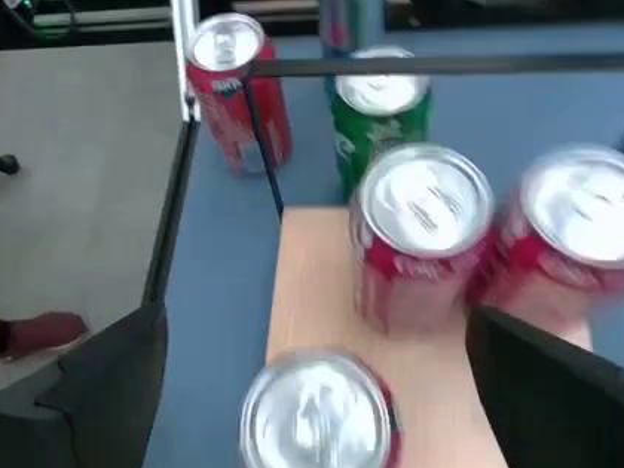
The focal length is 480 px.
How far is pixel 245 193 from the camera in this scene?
411 mm

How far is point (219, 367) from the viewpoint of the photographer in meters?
0.35

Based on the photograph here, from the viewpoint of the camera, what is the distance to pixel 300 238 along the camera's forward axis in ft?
1.11

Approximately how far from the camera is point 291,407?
0.17 meters

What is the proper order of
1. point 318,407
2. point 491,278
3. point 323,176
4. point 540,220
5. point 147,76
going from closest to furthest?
point 318,407 → point 540,220 → point 491,278 → point 323,176 → point 147,76

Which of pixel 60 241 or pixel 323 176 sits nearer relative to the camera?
pixel 323 176

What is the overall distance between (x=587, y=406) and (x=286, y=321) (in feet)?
0.82

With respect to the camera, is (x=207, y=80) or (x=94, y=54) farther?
(x=94, y=54)

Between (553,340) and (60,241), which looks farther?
(60,241)

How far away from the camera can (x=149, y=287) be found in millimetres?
382

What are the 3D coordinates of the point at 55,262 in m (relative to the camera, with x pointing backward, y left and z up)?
(-1.283, 0.712, -0.079)

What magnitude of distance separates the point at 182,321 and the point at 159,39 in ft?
1.02

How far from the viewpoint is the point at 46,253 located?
51.19 inches

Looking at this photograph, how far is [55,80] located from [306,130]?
1526mm

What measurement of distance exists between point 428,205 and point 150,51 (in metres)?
1.66

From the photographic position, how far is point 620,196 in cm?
20.2

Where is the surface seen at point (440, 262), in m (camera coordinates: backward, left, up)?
(-0.203, -0.053, -0.012)

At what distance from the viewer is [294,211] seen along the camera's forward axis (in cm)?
35.0

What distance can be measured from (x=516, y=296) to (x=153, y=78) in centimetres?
156.6

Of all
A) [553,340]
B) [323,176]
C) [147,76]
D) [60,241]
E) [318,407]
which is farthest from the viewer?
[147,76]

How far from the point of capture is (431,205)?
20.9 cm

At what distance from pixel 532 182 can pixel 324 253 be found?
0.15 meters

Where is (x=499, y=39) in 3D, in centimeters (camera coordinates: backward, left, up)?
(-46.4, -17.4, 18.2)
